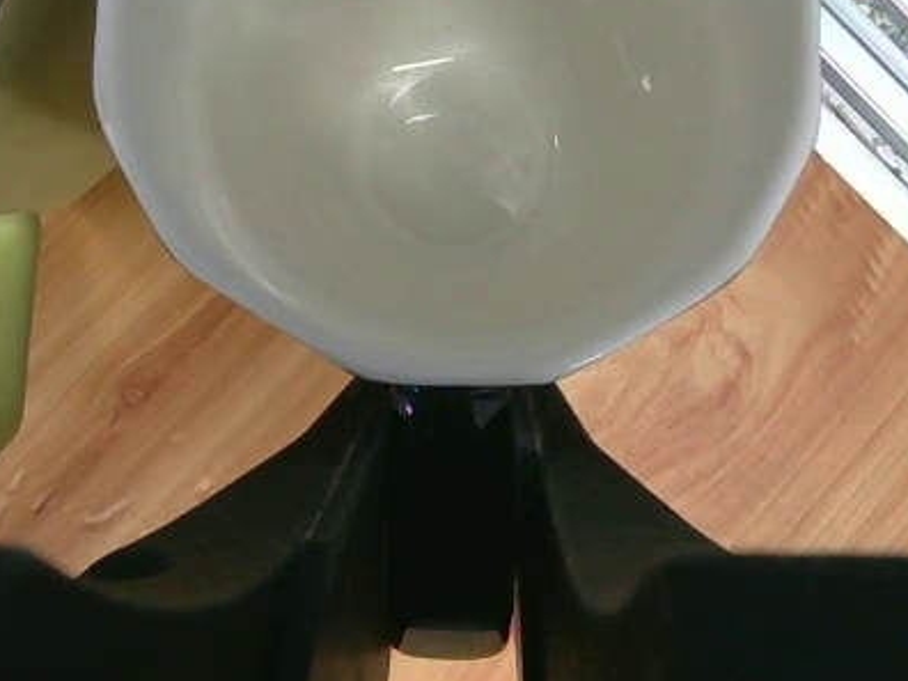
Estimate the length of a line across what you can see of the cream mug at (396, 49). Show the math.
Physical size ≈ 7.9 cm
Edges: (97, 49), (815, 49)
Apparent size = 815 − 97 = 718 px
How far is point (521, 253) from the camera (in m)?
0.14
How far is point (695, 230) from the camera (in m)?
0.12
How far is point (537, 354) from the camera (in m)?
0.11
